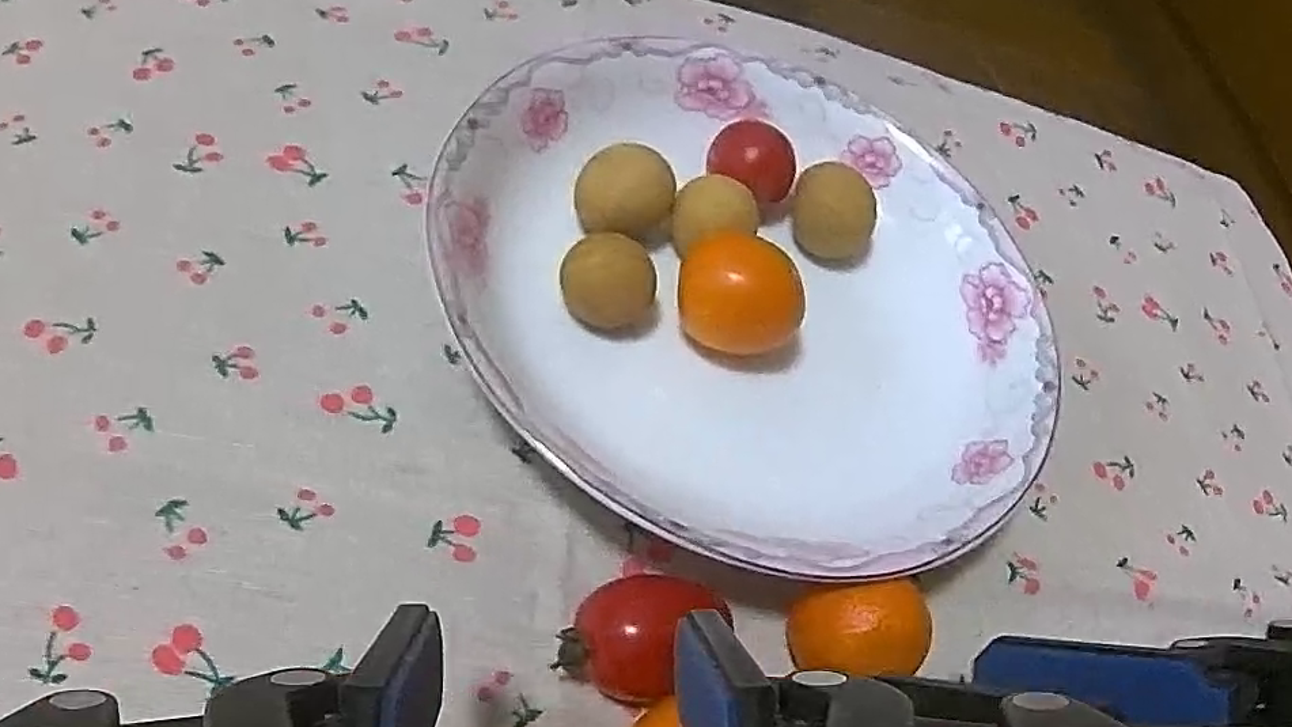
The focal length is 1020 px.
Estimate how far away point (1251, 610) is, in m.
0.28
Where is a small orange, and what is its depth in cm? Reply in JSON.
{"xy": [866, 631], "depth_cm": 22.2}
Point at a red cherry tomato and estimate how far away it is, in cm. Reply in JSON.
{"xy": [617, 643], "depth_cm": 21.2}
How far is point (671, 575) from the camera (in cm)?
24.8
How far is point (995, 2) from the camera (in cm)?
102.6
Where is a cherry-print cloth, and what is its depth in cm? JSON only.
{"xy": [65, 373], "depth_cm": 23.3}
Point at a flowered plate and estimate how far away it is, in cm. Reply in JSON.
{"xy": [889, 440], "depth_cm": 27.9}
